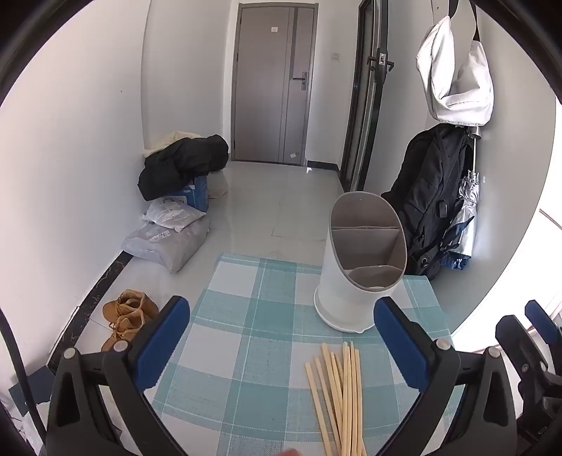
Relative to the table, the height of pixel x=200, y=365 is 0.0 centimetres.
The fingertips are 17.6 centimetres off the table.
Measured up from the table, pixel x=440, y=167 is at 23.2 centimetres.
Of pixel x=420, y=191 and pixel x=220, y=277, pixel x=220, y=277 is lower.
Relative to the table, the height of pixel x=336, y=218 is 15.0 centimetres.
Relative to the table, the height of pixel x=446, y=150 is 27.4 centimetres.
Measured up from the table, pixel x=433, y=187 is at 18.6 centimetres.
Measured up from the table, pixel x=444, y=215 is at 13.2 centimetres.
